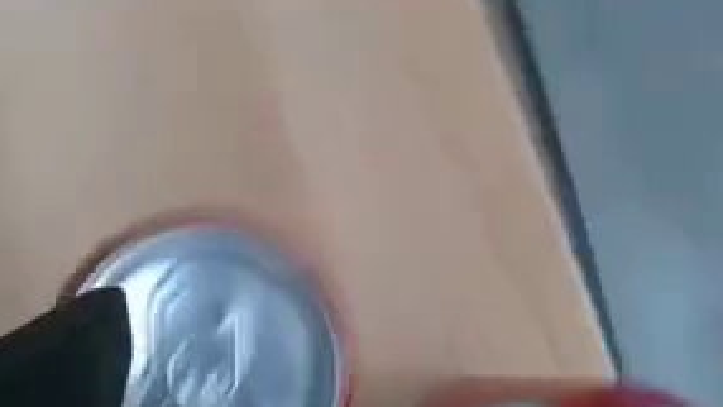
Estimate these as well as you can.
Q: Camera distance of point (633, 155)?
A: It's 1.334 m away.
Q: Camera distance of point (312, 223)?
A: It's 0.288 m away.
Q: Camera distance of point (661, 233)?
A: It's 1.317 m away.
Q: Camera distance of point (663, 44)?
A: It's 1.379 m away.
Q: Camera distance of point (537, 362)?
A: It's 0.295 m away.
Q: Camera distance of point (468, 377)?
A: It's 0.289 m away.
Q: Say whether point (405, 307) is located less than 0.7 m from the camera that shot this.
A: Yes
